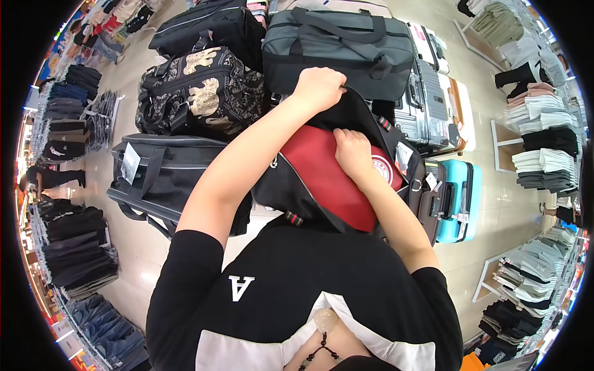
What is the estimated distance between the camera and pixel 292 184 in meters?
0.385

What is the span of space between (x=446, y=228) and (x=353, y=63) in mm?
796

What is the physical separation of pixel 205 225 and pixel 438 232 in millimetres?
945

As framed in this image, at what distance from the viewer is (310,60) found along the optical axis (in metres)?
0.428

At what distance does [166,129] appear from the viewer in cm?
42.4

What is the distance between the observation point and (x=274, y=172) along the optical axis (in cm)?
39.2

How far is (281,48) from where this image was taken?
40.5 centimetres

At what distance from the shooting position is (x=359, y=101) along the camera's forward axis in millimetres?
338

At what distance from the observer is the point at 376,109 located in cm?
66.5

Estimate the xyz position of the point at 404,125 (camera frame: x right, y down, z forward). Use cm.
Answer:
(37.9, -23.9, 63.0)

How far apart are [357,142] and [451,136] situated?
0.674 meters

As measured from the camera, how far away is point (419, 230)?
0.300 metres

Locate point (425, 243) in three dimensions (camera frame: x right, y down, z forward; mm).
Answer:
(221, 102, 289)

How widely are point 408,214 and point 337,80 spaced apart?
0.271 meters

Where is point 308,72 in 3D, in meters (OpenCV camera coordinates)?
(0.004, -0.198, 0.283)

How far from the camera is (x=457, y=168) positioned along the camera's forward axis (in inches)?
26.94

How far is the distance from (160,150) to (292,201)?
313 mm
